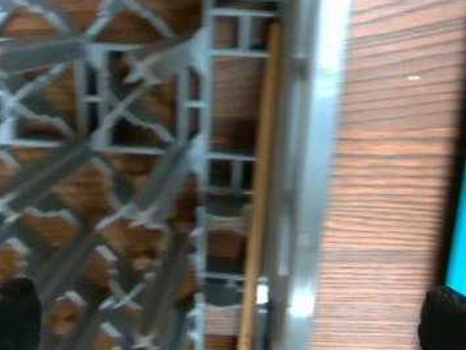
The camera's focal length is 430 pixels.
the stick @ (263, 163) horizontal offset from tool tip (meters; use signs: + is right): +0.016
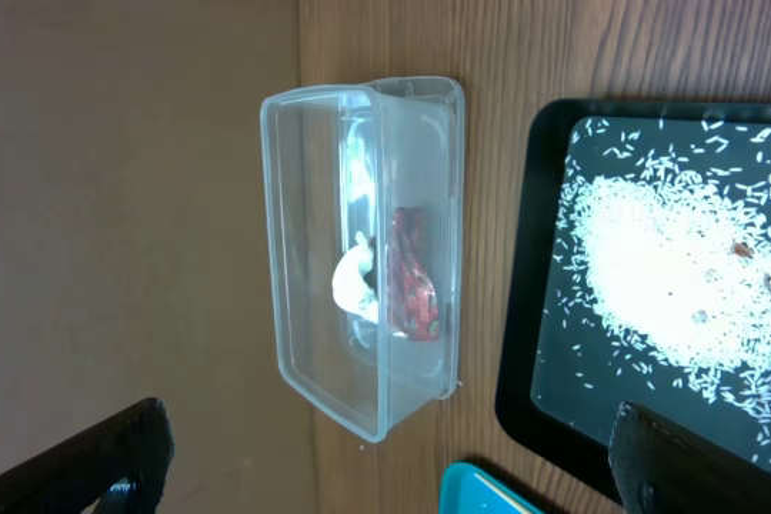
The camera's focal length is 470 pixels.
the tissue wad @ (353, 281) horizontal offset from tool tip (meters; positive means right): -0.043
